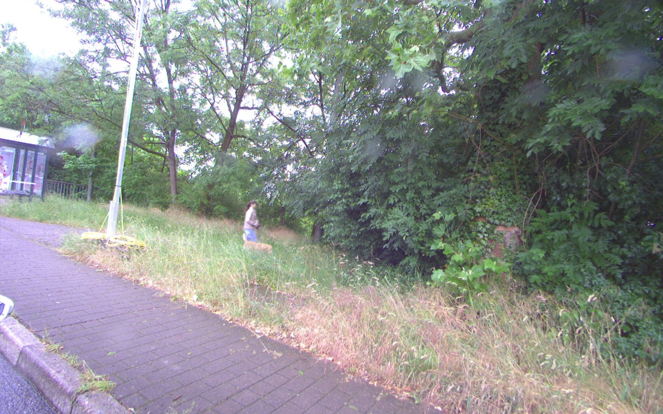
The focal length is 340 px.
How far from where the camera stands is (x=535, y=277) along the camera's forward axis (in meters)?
3.83

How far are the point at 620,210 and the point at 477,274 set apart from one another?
1782 mm

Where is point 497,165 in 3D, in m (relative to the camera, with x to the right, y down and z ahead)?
(2.04, -0.61, 4.23)

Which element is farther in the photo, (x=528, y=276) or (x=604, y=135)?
(x=528, y=276)

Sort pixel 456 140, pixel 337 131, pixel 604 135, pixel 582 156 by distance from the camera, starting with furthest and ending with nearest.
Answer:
pixel 337 131 → pixel 456 140 → pixel 582 156 → pixel 604 135

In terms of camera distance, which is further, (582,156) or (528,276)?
(528,276)

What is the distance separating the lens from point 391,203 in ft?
15.7

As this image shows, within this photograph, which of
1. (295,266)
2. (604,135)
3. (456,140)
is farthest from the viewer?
(295,266)

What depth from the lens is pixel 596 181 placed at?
11.6 ft

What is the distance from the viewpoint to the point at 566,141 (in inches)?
117

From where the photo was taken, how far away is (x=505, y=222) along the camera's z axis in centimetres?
409

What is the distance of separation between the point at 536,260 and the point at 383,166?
2327 mm

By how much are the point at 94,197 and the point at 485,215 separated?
20.9 metres

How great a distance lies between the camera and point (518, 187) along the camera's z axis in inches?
160

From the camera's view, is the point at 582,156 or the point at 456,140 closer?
the point at 582,156

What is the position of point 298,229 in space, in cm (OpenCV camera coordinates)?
(-188, 67, 1837)

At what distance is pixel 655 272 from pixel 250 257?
5789 millimetres

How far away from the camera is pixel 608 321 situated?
320 cm

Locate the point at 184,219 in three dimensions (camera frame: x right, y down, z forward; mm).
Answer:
(-5888, 131, 13559)

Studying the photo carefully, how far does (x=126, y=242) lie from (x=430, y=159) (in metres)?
4.96

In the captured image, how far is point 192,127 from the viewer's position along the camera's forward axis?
15384 millimetres

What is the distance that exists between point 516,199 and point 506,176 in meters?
0.29

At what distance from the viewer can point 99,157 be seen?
18.3 meters
